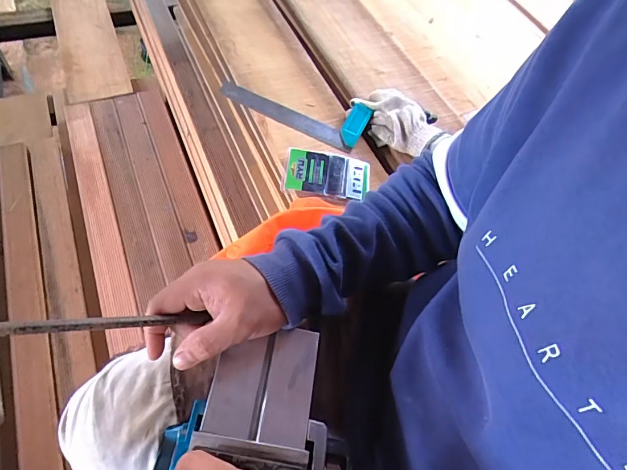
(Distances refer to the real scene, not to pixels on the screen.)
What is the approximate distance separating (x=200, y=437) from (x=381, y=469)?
0.180 m

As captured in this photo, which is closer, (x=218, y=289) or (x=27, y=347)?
(x=218, y=289)

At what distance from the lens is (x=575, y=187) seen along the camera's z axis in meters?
0.230

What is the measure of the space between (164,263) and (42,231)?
0.323 meters

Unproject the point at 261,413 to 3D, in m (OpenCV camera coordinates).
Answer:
(-0.038, 0.129, 0.290)

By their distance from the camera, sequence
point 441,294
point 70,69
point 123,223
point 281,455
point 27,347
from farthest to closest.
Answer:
point 70,69
point 123,223
point 27,347
point 441,294
point 281,455

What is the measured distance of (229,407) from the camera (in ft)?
0.946

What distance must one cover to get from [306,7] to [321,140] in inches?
19.06

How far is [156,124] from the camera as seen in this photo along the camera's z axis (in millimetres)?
1176

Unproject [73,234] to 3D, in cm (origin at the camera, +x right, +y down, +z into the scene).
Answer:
(-57.9, -0.1, 93.6)

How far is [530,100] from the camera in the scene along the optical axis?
25.8 centimetres

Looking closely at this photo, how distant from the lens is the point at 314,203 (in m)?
0.712

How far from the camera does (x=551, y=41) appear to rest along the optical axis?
248 millimetres

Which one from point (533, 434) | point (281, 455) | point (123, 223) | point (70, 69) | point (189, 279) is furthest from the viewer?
point (70, 69)

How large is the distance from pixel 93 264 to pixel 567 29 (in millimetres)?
958

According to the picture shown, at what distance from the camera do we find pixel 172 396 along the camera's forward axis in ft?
1.130

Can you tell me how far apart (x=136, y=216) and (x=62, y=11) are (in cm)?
126.6

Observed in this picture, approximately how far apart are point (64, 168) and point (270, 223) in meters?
0.789

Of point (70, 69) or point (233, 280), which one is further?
point (70, 69)

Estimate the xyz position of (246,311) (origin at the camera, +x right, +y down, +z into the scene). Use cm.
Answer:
(-5.0, 5.7, 29.8)

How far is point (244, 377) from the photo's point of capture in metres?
0.303

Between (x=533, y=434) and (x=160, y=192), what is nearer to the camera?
(x=533, y=434)

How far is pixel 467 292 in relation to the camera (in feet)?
0.946
